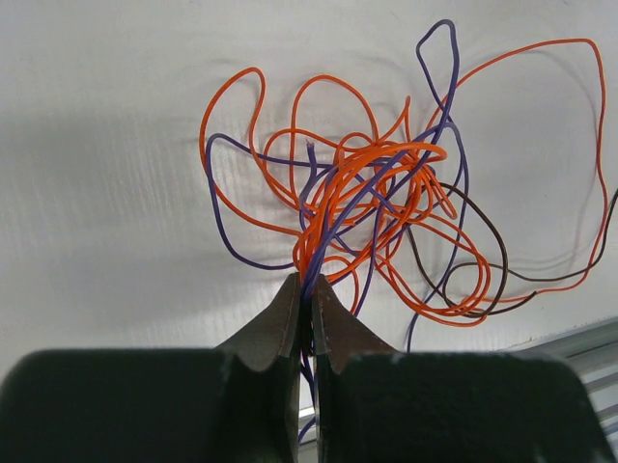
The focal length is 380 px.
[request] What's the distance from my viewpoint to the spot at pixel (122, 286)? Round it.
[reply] Roughly 18 centimetres
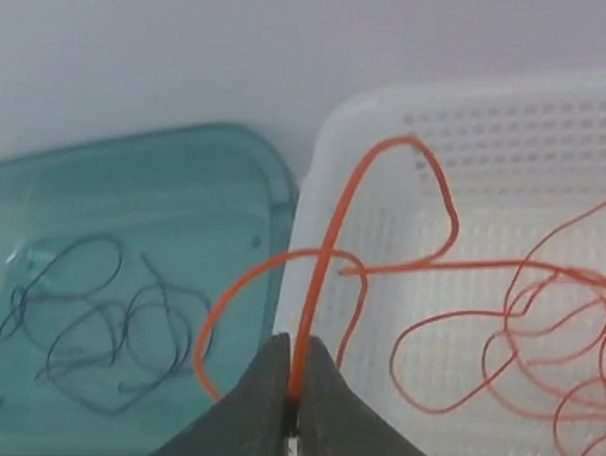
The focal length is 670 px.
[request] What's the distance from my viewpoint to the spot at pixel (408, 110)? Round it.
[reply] Roughly 44 centimetres
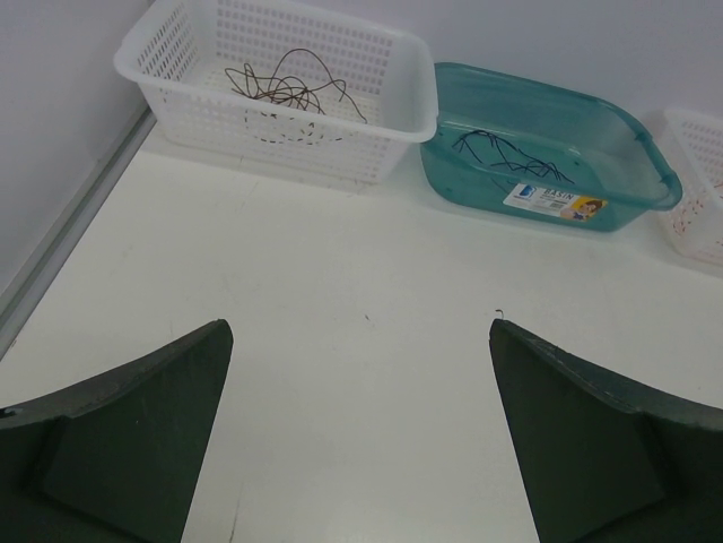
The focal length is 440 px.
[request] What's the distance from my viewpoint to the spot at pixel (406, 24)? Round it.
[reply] Roughly 63 centimetres
